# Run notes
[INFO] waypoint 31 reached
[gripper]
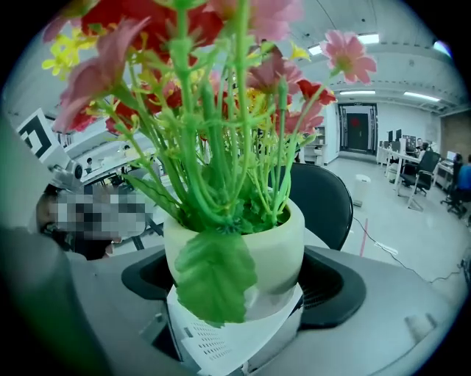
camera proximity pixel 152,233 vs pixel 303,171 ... pixel 303,171
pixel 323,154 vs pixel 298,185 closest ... pixel 298,185
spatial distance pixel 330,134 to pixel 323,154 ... 2.4 feet
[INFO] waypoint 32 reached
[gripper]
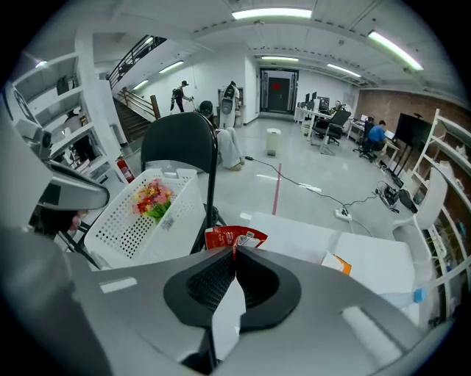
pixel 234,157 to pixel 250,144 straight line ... 3.2 feet
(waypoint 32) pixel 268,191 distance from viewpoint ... 3.8 feet
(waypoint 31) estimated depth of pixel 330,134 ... 8.9 feet
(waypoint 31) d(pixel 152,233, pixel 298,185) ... 5.8 feet
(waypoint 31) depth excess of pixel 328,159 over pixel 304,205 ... 8.6 feet
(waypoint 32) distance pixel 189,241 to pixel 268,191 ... 3.2 feet
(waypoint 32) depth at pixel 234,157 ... 4.5 feet
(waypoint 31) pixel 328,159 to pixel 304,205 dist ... 12.9 feet
